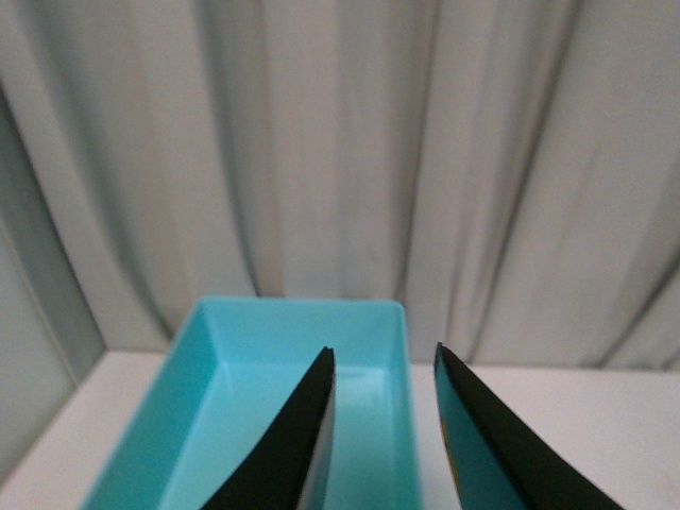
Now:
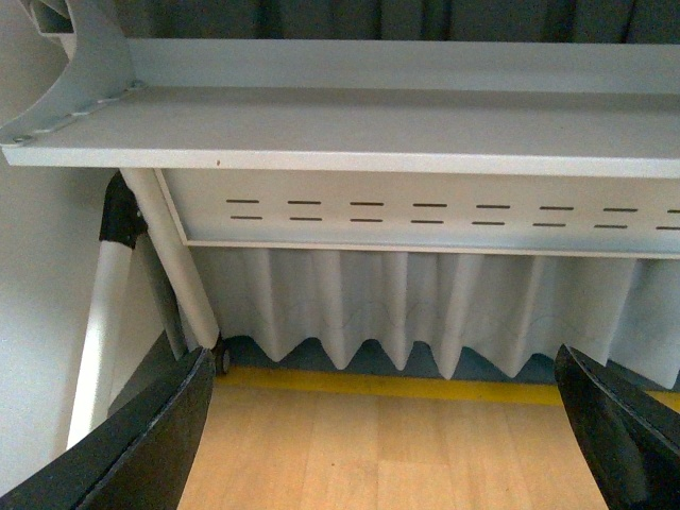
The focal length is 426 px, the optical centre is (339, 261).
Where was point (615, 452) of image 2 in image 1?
on the gripper
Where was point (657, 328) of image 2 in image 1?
out of view
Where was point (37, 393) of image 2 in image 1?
out of view
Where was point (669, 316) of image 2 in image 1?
out of view
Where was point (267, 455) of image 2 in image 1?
out of view
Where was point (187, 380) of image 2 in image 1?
on the gripper
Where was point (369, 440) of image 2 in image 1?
out of view
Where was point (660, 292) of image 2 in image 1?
out of view
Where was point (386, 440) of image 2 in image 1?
out of view
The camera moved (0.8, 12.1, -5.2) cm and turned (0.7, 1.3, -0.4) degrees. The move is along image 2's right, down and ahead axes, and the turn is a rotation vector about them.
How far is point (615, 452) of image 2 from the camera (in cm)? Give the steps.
In image 1: it moves with the camera, so can't triangulate
Depth ~ 7.9 cm
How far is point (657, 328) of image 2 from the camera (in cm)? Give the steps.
In image 1: out of view, so can't triangulate
Depth ~ 68.6 cm
